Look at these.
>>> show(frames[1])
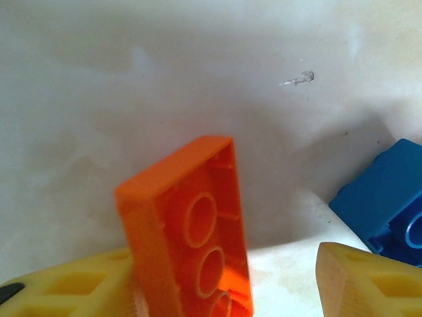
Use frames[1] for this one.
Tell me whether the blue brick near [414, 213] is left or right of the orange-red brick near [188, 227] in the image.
Right.
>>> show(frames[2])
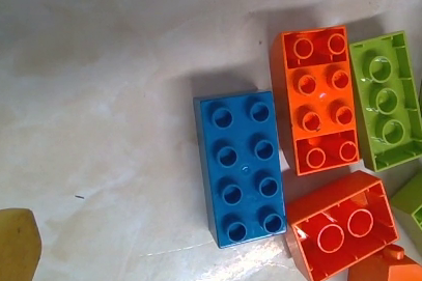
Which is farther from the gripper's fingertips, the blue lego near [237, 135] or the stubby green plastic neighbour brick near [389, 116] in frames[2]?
The stubby green plastic neighbour brick.
